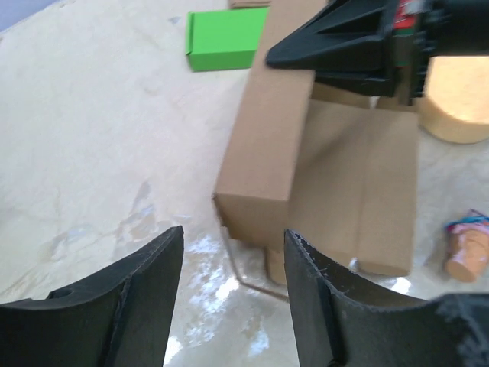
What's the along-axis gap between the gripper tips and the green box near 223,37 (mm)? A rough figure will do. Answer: 315
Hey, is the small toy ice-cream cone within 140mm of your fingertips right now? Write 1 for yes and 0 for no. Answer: 0
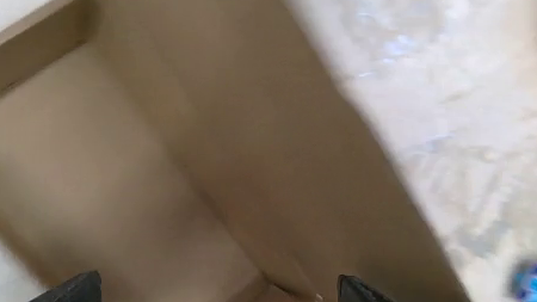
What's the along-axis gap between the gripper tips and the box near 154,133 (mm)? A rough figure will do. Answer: 114
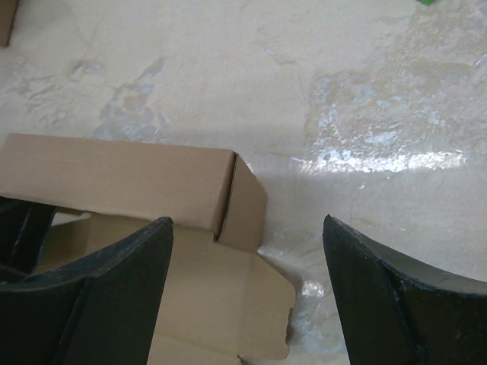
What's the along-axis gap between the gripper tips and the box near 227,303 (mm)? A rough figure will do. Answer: 5
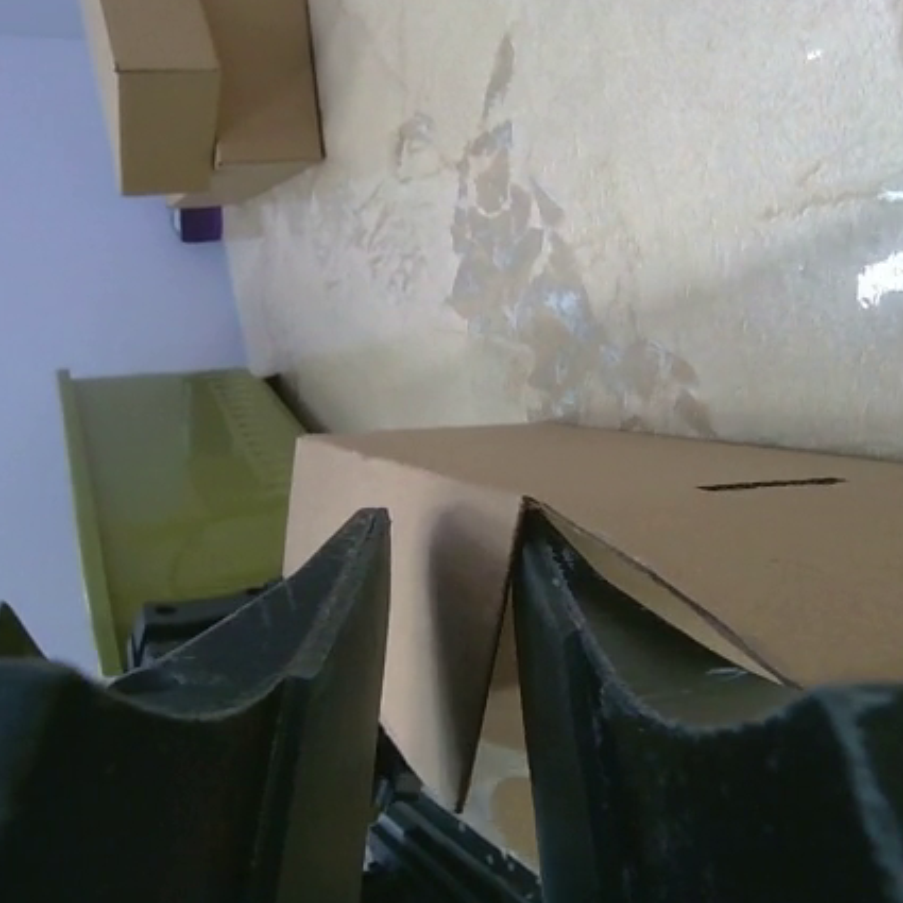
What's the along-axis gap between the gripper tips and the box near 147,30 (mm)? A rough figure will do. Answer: 335
